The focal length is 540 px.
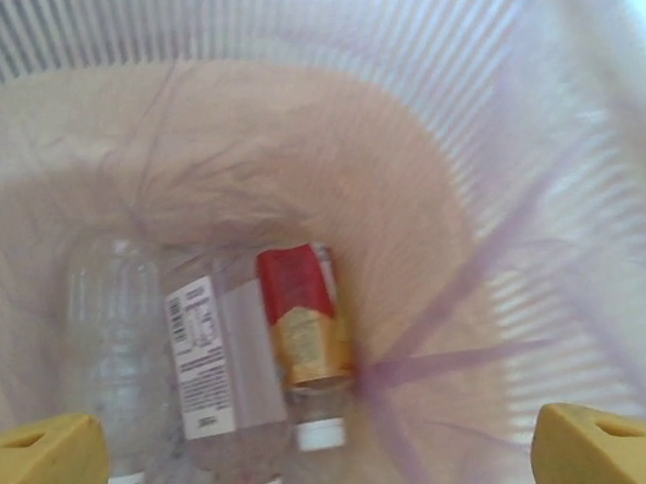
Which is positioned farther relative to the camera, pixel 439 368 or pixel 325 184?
pixel 325 184

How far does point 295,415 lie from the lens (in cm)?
33.6

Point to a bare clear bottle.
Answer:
[114, 321]

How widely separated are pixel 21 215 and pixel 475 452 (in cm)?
24.9

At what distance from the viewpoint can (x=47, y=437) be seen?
0.080 metres

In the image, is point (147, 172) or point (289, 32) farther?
point (147, 172)

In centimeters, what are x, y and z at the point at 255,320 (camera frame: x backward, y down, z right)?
(-34.5, 5.0, -4.3)

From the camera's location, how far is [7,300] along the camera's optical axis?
0.272 m

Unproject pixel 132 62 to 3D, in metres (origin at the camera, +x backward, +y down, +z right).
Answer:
(-0.223, -0.075, -0.080)

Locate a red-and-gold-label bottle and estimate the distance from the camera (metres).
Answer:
(305, 314), 0.346 metres

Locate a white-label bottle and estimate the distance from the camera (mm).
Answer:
(205, 363), 337 mm

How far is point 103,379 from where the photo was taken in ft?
1.092

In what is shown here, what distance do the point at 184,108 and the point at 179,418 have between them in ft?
0.664

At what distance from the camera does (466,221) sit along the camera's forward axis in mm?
232

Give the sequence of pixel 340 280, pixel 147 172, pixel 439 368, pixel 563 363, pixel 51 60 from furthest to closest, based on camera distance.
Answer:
pixel 340 280 > pixel 147 172 > pixel 439 368 > pixel 51 60 > pixel 563 363

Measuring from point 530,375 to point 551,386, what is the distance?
1.1 centimetres

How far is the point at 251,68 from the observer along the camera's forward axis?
0.796 feet

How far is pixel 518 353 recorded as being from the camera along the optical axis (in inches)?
8.24

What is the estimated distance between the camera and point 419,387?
285 mm

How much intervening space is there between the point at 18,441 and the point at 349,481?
30.3 cm
